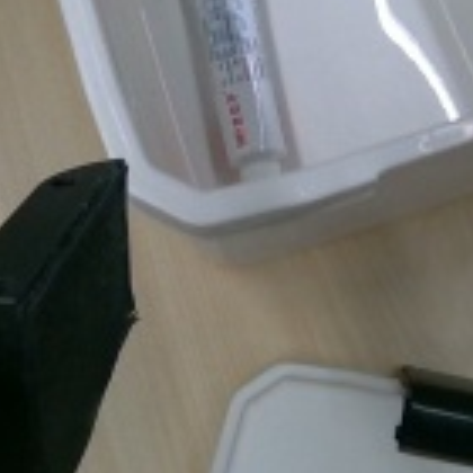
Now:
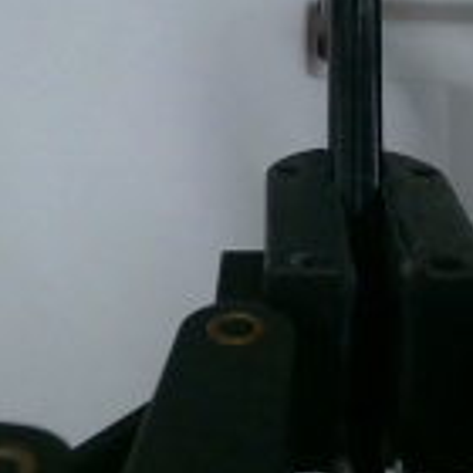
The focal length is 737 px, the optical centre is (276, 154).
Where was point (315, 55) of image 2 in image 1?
out of view
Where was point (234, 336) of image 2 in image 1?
on the gripper
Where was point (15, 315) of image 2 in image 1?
out of view
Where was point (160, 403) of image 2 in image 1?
on the gripper
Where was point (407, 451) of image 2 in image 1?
on the gripper
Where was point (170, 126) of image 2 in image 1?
out of view
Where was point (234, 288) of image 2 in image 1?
on the gripper
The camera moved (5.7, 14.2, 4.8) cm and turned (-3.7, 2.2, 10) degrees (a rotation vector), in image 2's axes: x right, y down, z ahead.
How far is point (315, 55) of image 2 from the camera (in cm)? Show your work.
Match in image 1: out of view, so can't triangulate
Depth ≈ 13.1 cm
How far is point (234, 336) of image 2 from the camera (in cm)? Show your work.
Match in image 1: it moves with the camera, so can't triangulate
Depth ≈ 7.1 cm
